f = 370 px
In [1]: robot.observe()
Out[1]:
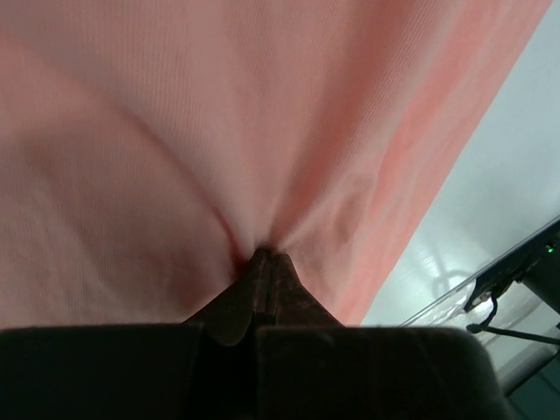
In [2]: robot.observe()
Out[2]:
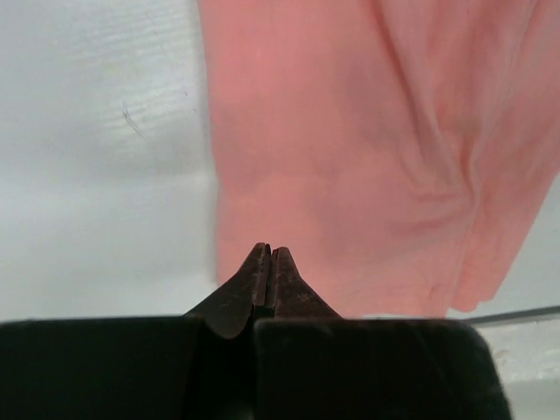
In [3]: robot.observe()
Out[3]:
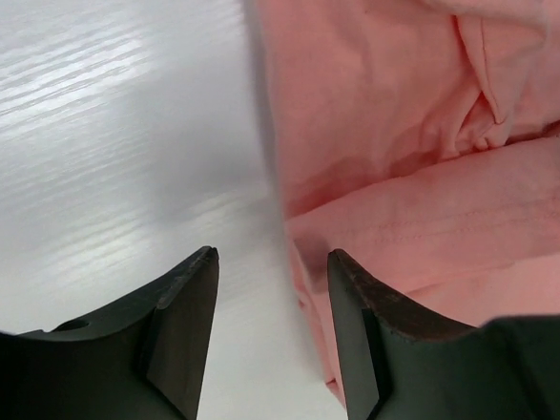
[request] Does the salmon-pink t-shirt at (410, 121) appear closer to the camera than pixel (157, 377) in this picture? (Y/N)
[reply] N.
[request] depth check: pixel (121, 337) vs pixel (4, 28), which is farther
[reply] pixel (4, 28)
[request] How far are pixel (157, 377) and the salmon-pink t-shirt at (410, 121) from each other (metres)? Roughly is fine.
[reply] 0.15
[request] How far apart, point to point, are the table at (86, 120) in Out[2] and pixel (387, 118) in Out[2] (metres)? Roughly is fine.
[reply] 0.14
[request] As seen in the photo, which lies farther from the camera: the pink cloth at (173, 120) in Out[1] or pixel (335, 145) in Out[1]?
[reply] pixel (335, 145) in Out[1]
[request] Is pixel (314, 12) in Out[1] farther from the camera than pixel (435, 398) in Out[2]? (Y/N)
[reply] Y.
